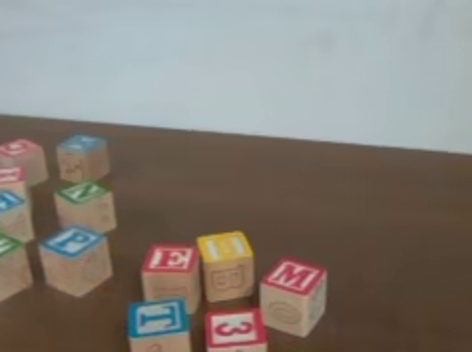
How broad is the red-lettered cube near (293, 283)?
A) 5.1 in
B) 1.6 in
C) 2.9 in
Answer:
B
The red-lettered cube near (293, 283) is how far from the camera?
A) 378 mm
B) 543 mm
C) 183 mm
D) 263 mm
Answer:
A
